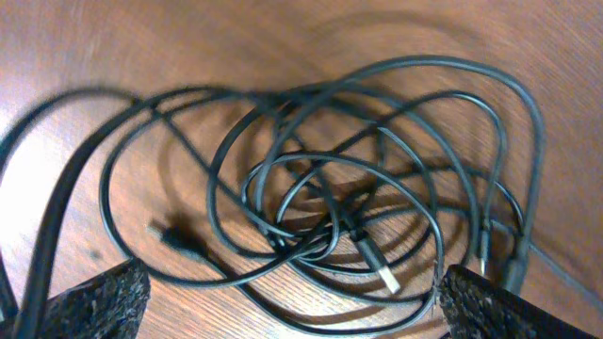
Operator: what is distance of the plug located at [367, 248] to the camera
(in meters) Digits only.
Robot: 0.141
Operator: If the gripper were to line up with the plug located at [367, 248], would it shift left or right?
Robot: right
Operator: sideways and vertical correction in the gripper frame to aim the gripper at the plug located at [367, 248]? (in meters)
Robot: right: 0.031 and down: 0.023
